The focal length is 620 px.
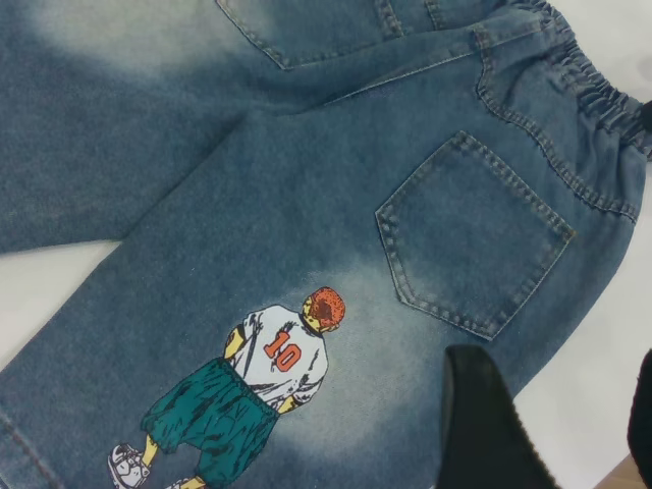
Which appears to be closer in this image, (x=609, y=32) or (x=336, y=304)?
(x=336, y=304)

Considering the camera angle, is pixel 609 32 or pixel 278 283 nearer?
pixel 278 283

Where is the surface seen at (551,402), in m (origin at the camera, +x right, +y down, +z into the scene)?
(0.157, 0.109, 0.451)

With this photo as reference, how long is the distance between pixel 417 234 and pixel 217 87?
174 millimetres

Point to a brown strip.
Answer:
(623,475)

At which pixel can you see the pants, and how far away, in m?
(307,203), 0.418 m

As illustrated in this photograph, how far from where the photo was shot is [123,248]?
1.236ft

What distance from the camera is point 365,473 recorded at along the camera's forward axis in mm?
374

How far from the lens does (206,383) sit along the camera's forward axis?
36.1cm

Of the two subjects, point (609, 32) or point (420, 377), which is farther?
point (609, 32)

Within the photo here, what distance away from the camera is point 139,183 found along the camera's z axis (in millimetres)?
392

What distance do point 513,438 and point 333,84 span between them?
15.71 inches

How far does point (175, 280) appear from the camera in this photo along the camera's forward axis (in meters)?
0.376

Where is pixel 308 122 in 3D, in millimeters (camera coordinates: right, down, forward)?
(-17, -90, 437)

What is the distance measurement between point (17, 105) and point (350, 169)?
0.215 meters

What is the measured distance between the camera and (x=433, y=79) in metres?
0.484

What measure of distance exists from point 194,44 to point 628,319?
15.28 inches

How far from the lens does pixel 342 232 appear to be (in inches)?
16.62

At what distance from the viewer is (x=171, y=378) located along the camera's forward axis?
35.9cm
